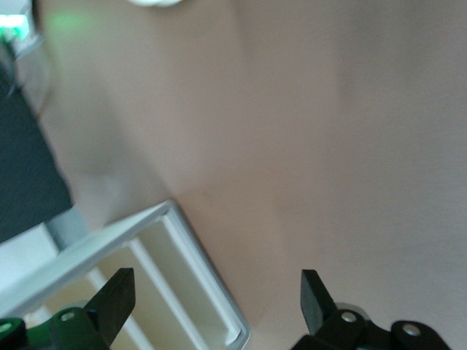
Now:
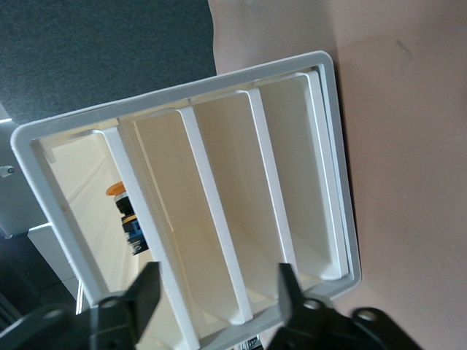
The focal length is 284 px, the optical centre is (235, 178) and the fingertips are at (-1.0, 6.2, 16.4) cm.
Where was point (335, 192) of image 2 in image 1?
[211, 282]
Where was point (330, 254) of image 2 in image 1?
[226, 324]
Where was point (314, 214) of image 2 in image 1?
[205, 302]
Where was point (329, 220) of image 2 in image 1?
[216, 302]
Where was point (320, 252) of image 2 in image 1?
[220, 327]
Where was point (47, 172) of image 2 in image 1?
out of view
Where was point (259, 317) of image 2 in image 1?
out of view
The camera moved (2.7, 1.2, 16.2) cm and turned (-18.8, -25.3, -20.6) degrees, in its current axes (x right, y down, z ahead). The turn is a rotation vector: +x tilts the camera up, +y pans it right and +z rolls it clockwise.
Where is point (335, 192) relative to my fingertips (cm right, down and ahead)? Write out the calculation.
Match in image 1: (211, 282)
Lens distortion: small, but the point shifts too little to triangulate reliably
Depth ≈ 32.5 cm
Right of the camera = (x − centre x) × depth / focal length = (335 − 235) × 32.5 / 284 = 11.4 cm
Down from the camera = (y − centre y) × depth / focal length = (192 − 178) × 32.5 / 284 = 1.6 cm
Offset = (right, down, depth) − fingertips = (11.4, 1.6, 32.5) − (-1.0, 6.2, 16.4) = (12.4, -4.6, 16.1) cm
Between the fingers? no
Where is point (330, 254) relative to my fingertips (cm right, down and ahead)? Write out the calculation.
Match in image 1: (226, 324)
Lens distortion: small, but the point shifts too little to triangulate reliably
Depth ≈ 36.2 cm
Right of the camera ≈ 12.2 cm
Down from the camera ≈ 9.9 cm
Offset = (right, down, depth) − fingertips = (12.2, 9.9, 36.2) − (-1.0, 6.2, 16.4) = (13.2, 3.7, 19.8) cm
Between the fingers? no
